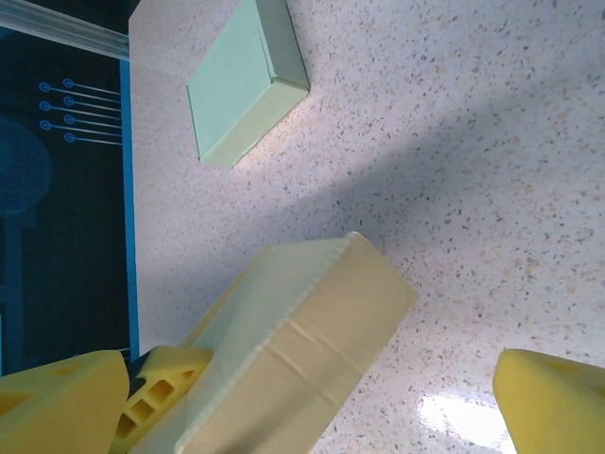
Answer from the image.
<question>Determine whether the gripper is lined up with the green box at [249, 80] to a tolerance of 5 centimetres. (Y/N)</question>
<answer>N</answer>
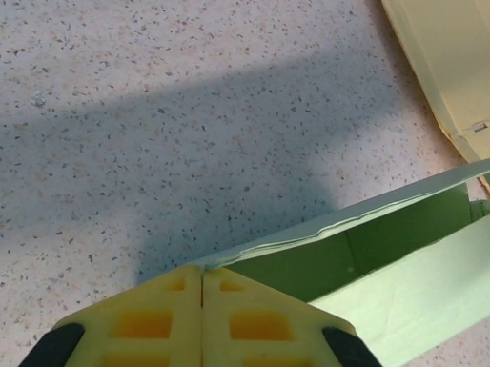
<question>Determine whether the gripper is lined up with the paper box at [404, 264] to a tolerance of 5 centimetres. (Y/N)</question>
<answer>N</answer>
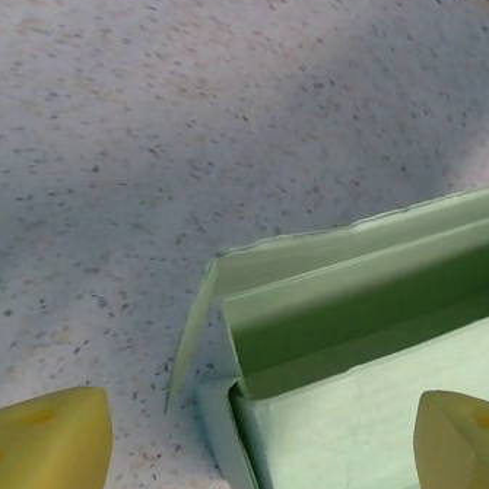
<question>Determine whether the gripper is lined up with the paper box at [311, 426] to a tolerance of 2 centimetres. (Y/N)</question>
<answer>N</answer>
